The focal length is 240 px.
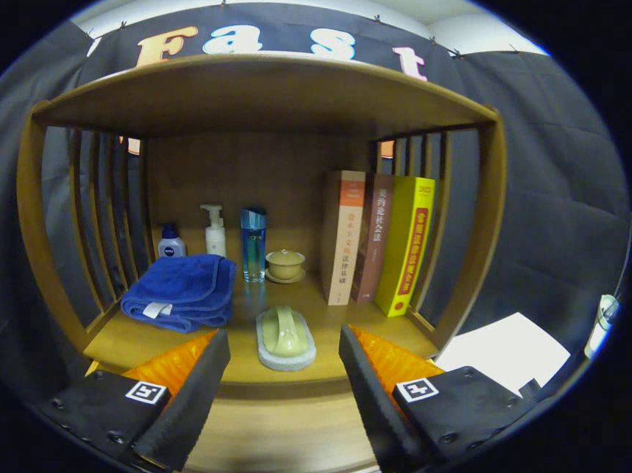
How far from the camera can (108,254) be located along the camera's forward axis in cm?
29.4

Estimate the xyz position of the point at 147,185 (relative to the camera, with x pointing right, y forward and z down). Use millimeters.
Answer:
(-376, 432, -136)

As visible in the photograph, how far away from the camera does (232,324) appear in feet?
1.121

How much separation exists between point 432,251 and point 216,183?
17.60 inches

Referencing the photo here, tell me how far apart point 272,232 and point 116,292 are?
14.39 inches

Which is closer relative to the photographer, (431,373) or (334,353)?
(431,373)

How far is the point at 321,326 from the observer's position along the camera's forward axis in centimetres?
36.4

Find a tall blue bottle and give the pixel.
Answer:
(253, 244)

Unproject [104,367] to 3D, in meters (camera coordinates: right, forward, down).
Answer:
(-0.277, 0.173, 0.209)

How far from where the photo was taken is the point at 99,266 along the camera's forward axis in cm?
26.6

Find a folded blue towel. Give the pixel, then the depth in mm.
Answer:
[182,290], 320 mm

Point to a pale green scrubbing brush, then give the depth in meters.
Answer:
[286,337], 0.268 meters

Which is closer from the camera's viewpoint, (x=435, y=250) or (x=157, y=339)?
(x=157, y=339)

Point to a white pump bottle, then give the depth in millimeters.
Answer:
(214, 231), 466 millimeters

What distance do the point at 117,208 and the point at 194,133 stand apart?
242 mm

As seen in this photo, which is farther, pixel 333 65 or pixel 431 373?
pixel 333 65

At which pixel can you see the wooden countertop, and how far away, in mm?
[138,340], 250 mm

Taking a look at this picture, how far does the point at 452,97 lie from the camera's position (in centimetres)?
18.1

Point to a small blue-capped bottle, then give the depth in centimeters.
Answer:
(171, 242), 44.7 centimeters

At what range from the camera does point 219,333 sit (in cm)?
12.6

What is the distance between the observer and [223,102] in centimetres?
24.8

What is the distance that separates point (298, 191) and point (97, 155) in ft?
1.364

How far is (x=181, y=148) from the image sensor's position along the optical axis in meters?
0.430
